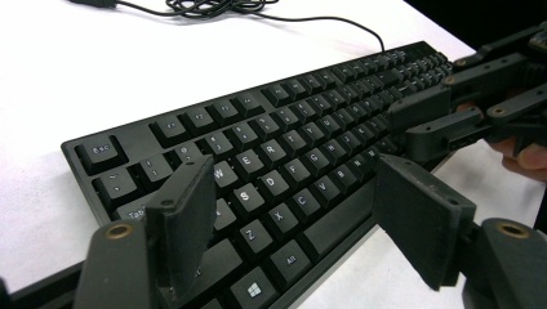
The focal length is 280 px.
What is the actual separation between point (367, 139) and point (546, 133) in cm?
9.7

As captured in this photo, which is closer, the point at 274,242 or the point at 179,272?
the point at 179,272

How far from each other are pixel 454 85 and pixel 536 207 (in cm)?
18.0

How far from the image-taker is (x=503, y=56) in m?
0.191

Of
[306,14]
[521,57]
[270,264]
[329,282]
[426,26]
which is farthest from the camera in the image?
[426,26]

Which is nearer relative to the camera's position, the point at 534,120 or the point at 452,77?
the point at 534,120

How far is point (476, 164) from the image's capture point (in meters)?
0.276

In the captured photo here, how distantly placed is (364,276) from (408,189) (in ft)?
0.346

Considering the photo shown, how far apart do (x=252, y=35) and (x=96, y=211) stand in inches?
9.06

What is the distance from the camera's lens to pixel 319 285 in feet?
0.505

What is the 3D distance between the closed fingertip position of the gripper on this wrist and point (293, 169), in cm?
5.8

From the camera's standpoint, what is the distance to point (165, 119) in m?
0.162

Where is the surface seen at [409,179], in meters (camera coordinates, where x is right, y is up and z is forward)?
(0.040, -0.008, 0.082)

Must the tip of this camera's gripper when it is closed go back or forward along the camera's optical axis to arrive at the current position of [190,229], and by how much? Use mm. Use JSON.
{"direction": "back", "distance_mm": 37}

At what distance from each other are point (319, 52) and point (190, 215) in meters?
0.280

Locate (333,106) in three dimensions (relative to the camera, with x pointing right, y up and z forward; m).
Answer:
(0.049, 0.039, 0.224)

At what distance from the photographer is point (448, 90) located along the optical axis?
0.587 ft

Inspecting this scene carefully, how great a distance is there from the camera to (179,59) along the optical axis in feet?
0.760

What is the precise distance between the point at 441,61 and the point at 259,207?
339 millimetres

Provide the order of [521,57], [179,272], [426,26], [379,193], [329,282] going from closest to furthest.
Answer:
[179,272], [379,193], [329,282], [521,57], [426,26]

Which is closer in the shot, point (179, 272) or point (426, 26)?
point (179, 272)

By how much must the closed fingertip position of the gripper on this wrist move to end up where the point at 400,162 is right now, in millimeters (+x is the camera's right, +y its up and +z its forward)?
(32, 4, -20)

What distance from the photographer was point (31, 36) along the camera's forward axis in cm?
19.7

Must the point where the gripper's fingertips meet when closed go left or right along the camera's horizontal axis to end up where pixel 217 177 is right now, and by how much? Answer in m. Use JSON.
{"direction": "left", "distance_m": 0.040}

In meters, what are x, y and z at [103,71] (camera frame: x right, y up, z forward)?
(-0.120, 0.059, 0.198)

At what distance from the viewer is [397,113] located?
0.181m

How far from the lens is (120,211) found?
12.5 centimetres
